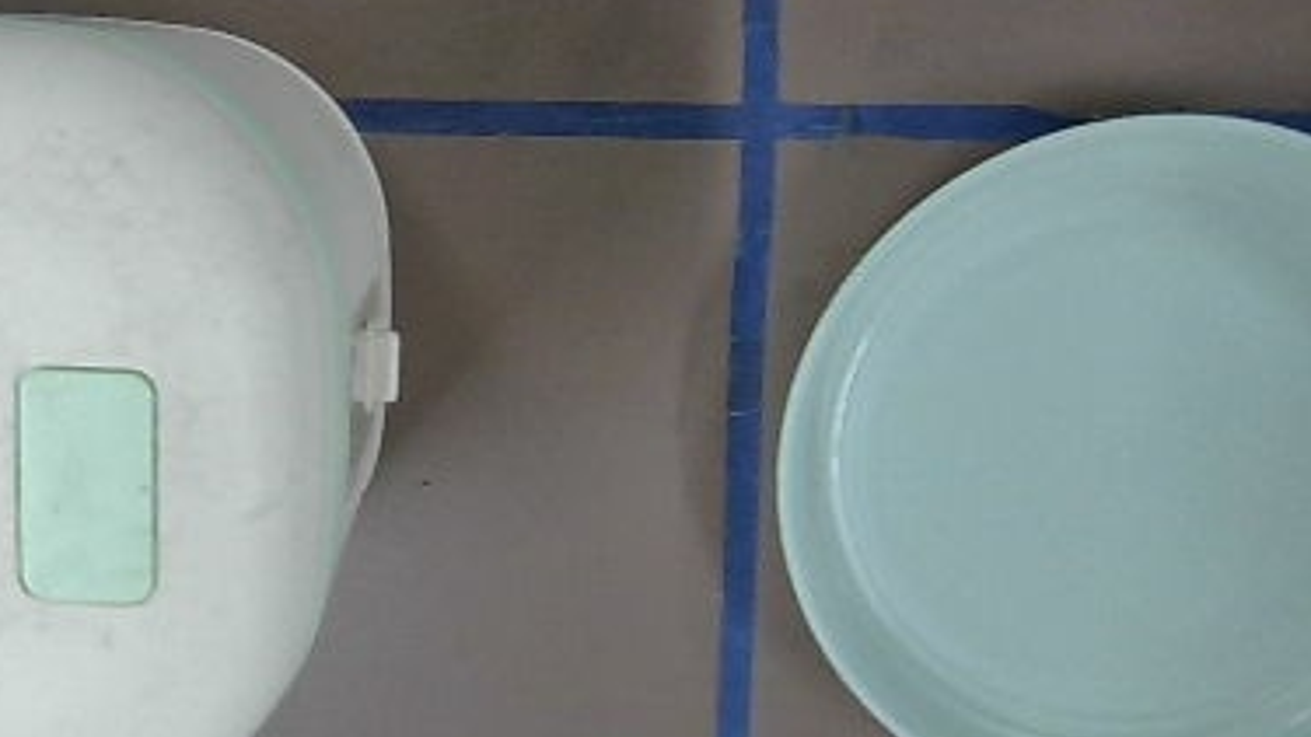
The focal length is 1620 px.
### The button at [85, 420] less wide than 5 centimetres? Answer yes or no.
Yes.

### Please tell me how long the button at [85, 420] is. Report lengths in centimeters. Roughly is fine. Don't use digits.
Four centimetres.

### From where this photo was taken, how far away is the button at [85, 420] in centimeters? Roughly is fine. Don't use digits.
Twenty-nine centimetres.

